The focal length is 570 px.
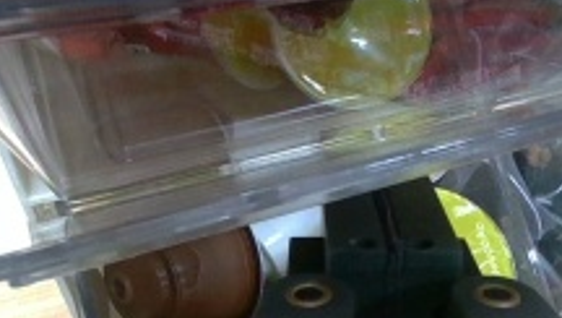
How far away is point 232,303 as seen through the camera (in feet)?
0.566

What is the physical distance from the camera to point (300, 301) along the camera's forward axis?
0.259 feet

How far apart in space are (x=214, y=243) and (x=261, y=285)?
0.068 feet

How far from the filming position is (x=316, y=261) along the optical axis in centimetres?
9.6

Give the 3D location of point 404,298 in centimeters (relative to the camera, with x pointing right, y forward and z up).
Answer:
(2.0, 8.6, -2.2)

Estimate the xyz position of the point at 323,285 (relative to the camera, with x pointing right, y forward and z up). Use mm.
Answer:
(6, 80, -18)

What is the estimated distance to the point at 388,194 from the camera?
108mm

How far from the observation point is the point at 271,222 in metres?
0.182

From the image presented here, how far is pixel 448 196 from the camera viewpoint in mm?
173

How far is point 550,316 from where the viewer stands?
0.069 metres

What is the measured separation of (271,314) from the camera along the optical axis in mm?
75

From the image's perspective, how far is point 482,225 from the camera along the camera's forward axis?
0.557ft

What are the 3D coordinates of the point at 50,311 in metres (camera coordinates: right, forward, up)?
(-0.100, 0.251, -0.067)

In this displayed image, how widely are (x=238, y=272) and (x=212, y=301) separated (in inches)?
0.46
